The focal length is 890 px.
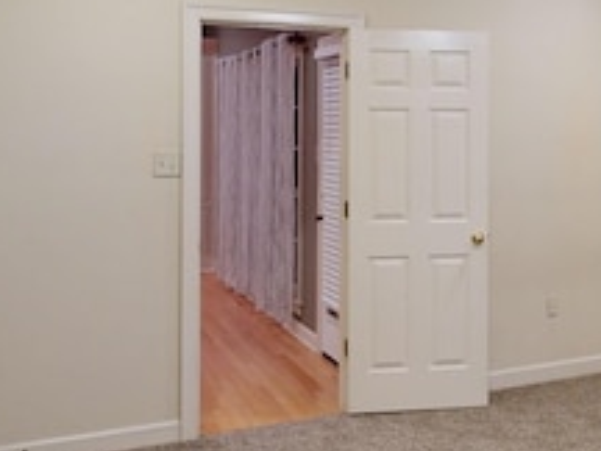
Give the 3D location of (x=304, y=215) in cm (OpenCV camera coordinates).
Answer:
(5, -8, 634)

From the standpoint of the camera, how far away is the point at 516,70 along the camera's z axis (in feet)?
15.5

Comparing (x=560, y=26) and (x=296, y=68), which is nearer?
(x=560, y=26)

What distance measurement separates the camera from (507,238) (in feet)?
15.8

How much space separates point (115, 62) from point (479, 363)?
2.32m

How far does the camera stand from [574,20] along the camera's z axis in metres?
4.80

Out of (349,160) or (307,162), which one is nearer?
(349,160)

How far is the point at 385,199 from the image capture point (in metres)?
4.49

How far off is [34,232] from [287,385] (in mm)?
1734

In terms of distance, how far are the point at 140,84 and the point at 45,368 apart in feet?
4.23

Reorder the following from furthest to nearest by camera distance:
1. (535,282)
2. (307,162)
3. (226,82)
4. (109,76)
(226,82) → (307,162) → (535,282) → (109,76)

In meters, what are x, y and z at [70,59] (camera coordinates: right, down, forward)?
(-0.98, -0.73, 4.06)

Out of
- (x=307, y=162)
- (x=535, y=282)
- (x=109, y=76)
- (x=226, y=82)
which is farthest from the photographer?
(x=226, y=82)

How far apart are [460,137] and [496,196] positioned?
46 centimetres

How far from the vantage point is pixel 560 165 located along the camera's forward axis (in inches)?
192

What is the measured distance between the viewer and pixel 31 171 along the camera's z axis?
4074 mm

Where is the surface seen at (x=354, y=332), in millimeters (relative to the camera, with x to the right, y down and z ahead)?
(288, 525, 4554)

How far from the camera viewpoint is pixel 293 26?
4.39 m

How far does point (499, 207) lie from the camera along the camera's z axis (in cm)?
478

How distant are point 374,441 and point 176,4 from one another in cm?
219

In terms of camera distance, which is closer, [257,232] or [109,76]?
[109,76]

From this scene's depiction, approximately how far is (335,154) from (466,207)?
1103 millimetres

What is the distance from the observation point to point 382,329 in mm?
4553
